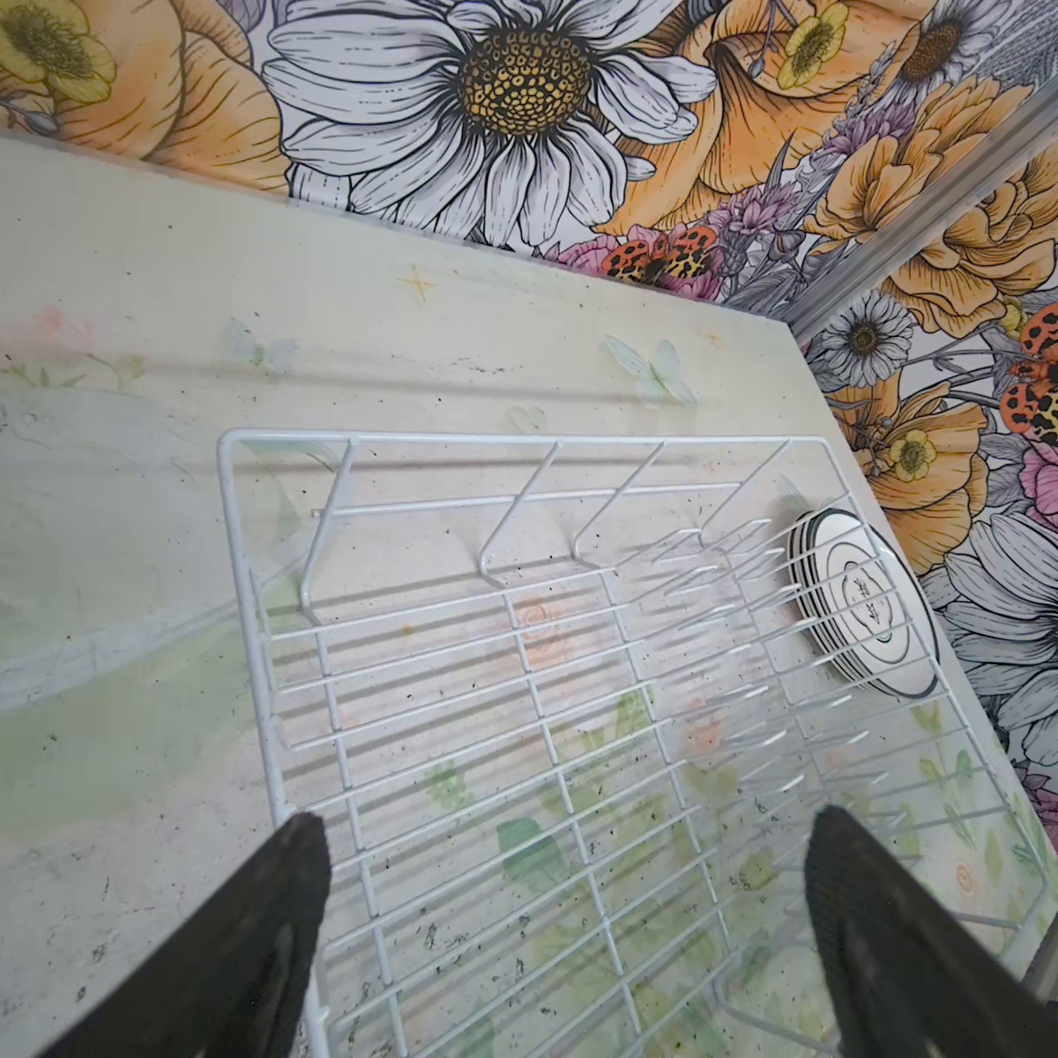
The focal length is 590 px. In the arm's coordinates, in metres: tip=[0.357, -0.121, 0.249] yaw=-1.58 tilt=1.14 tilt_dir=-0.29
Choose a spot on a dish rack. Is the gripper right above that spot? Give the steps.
Dish rack: pixel (567, 729)
Spot straight below the gripper: (283, 908)
Offset right in the picture: about 0.146 m
Offset up in the picture: about 0.091 m
Picture right, in the arm's axes = (cos(yaw), sin(yaw)) = (cos(-1.58), sin(-1.58)) = (-0.009, -1.000)
Picture up, in the arm's axes = (-sin(yaw), cos(yaw)) = (1.000, -0.009)
Move = offset right * picture right + offset up * picture up = 0.146 * (-0.009, -1.000) + 0.091 * (1.000, -0.009) = (0.090, -0.147) m
Goal = tip + move = (0.357, -0.121) + (0.090, -0.147) = (0.447, -0.268) m
Length of the move = sqrt(0.090^2 + (-0.147)^2) = 0.172 m
Lined up (within 0.02 m)? 0.172 >= 0.02, so no
